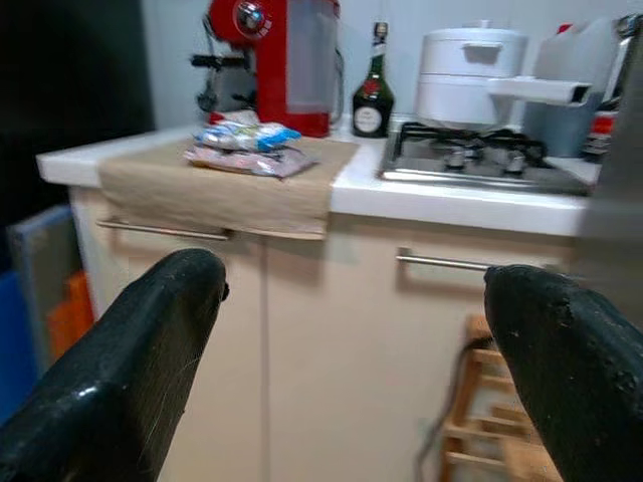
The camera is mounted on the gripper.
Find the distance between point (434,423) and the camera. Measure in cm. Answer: 61.5
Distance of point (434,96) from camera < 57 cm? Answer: no
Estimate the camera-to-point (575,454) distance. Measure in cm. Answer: 6.9
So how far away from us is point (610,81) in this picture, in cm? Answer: 73.1
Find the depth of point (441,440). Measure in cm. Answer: 61.8
